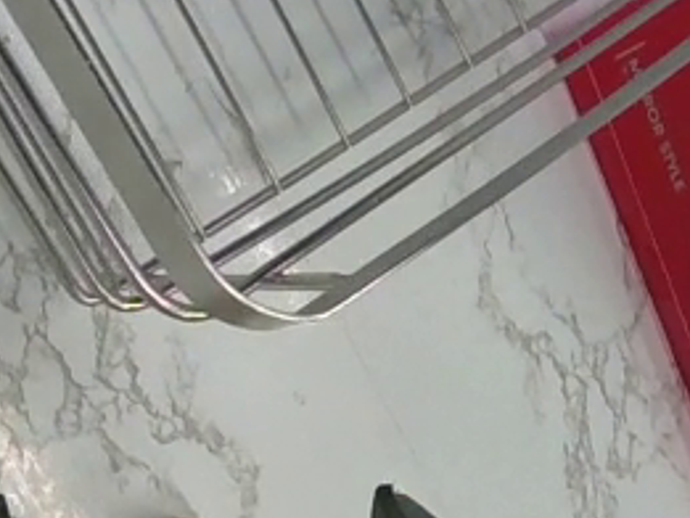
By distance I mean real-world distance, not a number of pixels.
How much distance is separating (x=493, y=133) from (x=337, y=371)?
114 millimetres

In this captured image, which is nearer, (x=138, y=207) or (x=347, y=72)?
(x=138, y=207)

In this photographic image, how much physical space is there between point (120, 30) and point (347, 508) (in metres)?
0.16

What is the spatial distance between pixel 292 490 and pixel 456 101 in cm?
15.2

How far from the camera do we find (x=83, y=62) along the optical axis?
179 mm

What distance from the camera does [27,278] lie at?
0.908 feet

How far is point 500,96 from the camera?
0.40 metres

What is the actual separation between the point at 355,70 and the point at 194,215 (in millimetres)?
83

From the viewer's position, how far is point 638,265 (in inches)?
16.75

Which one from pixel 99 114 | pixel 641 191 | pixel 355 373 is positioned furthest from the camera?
pixel 641 191

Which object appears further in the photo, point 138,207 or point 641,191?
point 641,191

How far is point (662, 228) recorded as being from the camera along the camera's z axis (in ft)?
1.36

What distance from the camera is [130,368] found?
29.0 centimetres

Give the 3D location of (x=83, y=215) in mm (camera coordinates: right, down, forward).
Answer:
(-74, -12, 290)

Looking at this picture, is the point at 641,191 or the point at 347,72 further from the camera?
the point at 641,191

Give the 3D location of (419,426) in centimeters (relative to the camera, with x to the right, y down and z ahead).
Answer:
(2.4, 5.6, 34.9)

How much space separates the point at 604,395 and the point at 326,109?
15.5cm

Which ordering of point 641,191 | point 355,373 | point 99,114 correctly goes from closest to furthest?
point 99,114 → point 355,373 → point 641,191

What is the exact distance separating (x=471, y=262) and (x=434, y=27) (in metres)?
0.08

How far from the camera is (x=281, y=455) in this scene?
31.5cm

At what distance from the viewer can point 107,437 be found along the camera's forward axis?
28.2 cm

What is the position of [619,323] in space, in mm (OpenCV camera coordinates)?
(104, 26, 415)

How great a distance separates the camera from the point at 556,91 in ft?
1.35
